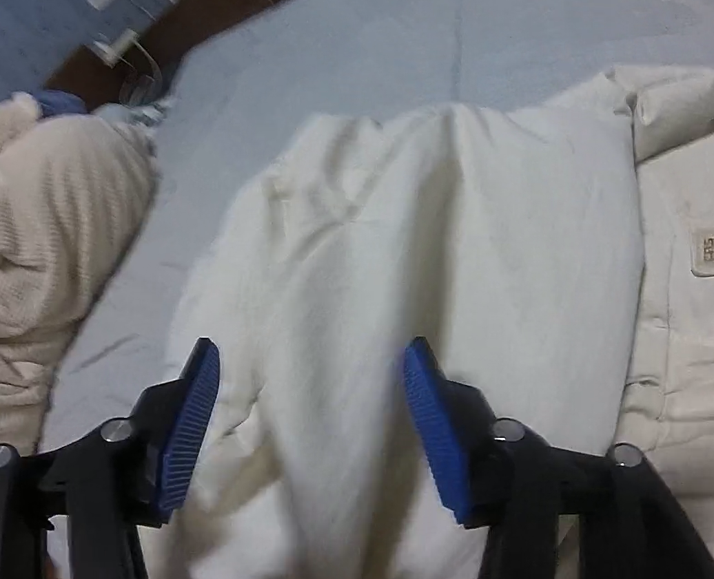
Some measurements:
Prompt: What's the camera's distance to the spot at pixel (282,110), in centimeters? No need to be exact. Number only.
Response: 60

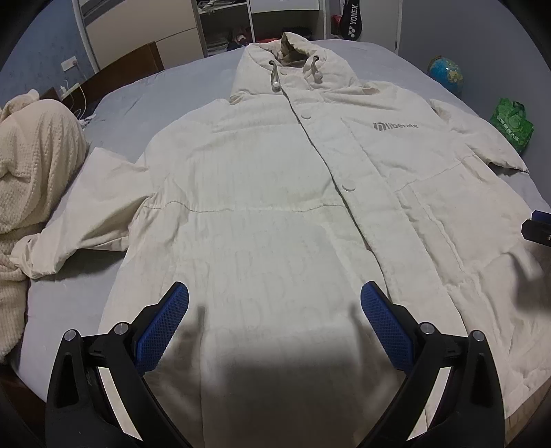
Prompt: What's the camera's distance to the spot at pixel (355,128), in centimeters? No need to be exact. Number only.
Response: 27

